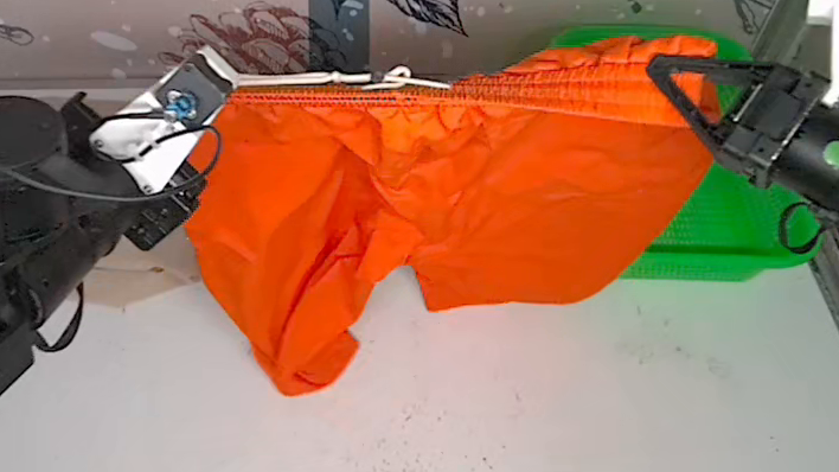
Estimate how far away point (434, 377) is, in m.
0.944
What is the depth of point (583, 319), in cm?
98.4
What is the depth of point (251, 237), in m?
0.802
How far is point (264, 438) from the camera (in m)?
0.899
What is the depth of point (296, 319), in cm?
90.7
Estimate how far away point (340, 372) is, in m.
0.945
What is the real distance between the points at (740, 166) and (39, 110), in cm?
41.9
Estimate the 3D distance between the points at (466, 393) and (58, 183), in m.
0.635
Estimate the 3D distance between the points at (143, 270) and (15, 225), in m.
0.582
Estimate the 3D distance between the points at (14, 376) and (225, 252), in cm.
37.1
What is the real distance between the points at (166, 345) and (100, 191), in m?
0.532
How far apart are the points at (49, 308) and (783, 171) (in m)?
0.468
